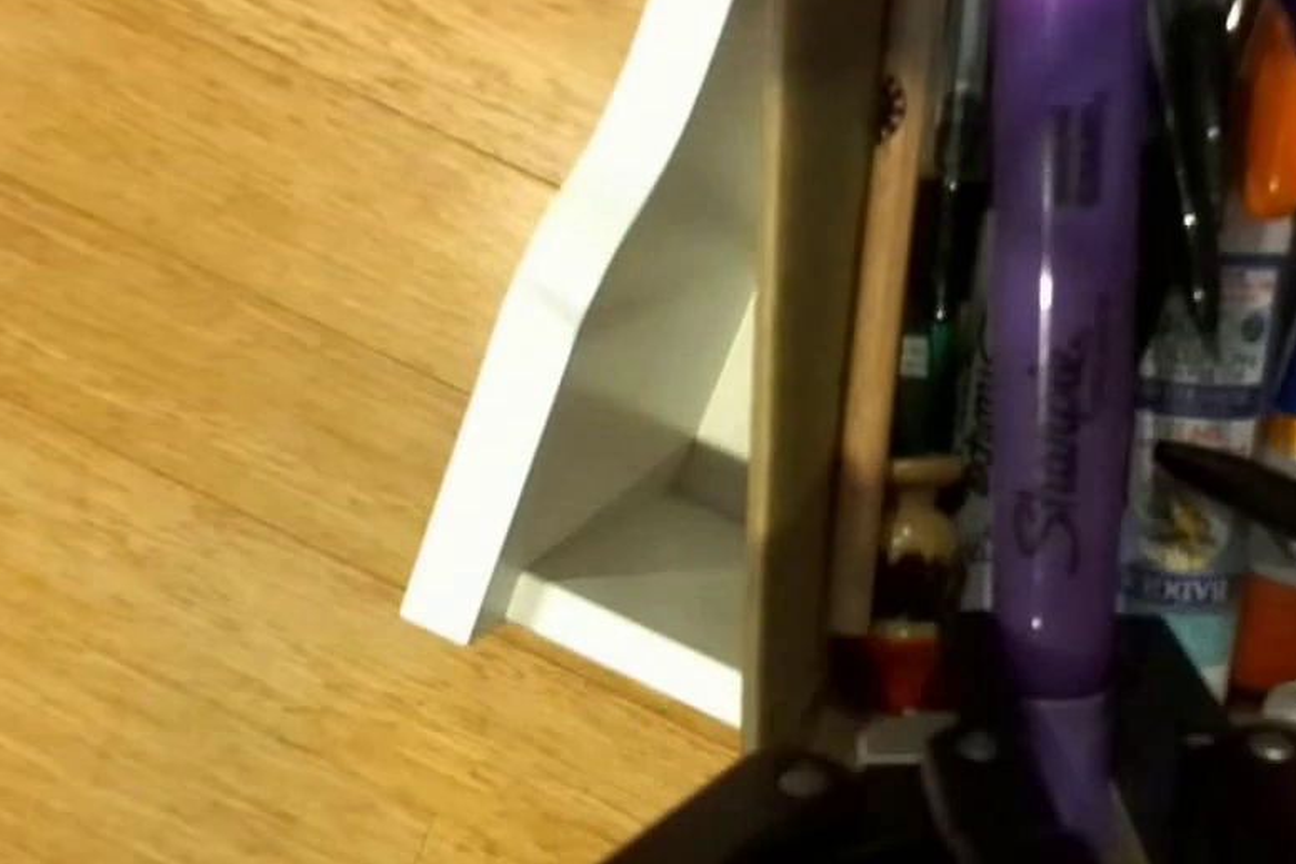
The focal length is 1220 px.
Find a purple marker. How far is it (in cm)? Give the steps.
Pixel: (1068, 97)
Edge pixels: (993, 400), (1132, 402)
Span in pixels = sqrt((1132 - 993)^2 + (402 - 400)^2) = 139 px
Physical span: about 1.7 cm
Distance = focal length * physical span / span in pixels = 1220 * 1.7 / 139 = 14.9 cm
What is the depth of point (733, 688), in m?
0.26
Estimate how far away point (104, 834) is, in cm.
86.5
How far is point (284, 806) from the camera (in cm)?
83.6
